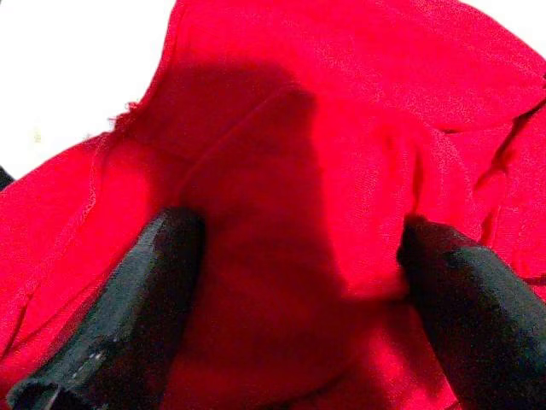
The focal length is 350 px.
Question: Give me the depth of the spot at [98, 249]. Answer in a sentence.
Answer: In camera coordinates, the spot at [98, 249] has a depth of 0.091 meters.

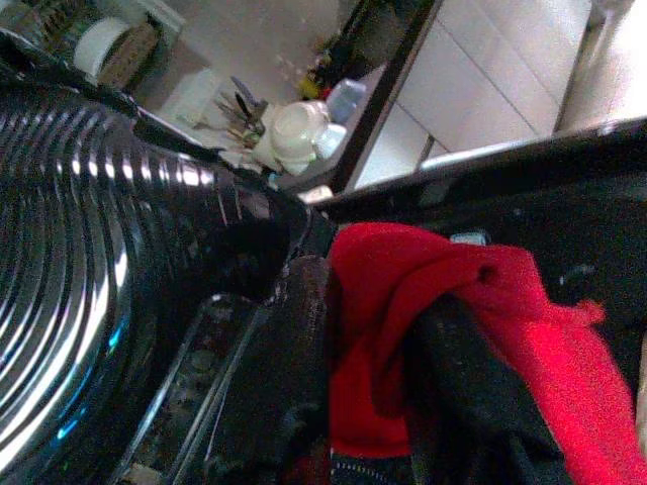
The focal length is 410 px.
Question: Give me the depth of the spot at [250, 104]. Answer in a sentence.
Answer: In camera coordinates, the spot at [250, 104] has a depth of 1.092 meters.

